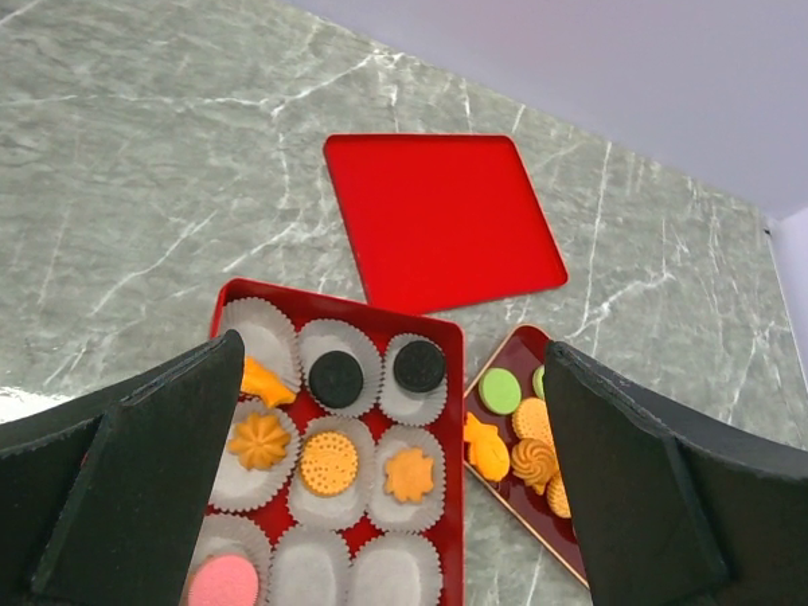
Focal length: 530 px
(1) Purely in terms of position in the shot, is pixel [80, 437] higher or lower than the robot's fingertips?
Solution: lower
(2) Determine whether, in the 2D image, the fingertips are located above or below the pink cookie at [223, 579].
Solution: above
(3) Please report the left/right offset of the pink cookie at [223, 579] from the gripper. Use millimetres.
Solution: left by 116 millimetres
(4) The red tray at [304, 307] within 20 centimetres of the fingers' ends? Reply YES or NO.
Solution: NO
